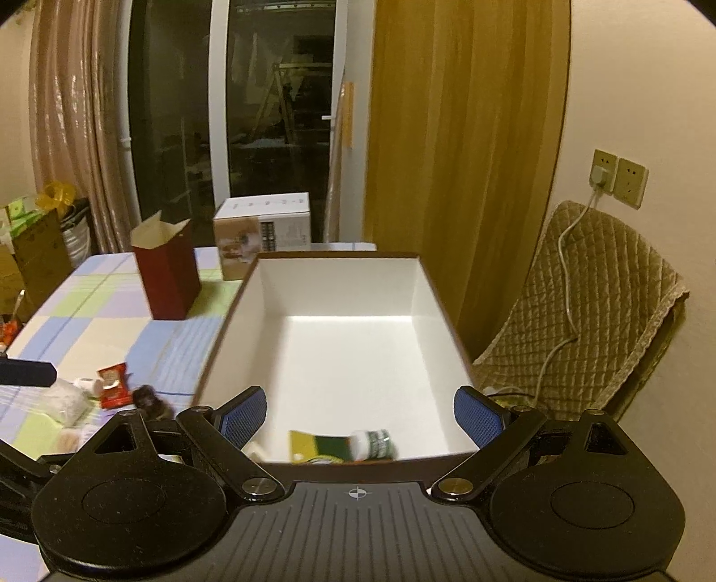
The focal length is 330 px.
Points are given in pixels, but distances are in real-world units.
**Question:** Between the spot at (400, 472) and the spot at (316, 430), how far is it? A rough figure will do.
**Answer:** 0.17m

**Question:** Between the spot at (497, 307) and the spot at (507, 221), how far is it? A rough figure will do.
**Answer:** 0.28m

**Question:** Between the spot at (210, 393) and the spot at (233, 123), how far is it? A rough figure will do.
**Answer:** 1.72m

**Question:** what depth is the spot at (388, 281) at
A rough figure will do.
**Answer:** 0.51m

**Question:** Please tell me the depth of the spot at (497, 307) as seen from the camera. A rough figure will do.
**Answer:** 0.97m

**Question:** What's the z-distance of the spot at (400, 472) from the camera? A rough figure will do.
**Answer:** 0.22m

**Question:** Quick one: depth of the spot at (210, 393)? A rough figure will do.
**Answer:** 0.28m

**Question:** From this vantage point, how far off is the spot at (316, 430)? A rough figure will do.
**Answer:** 0.37m

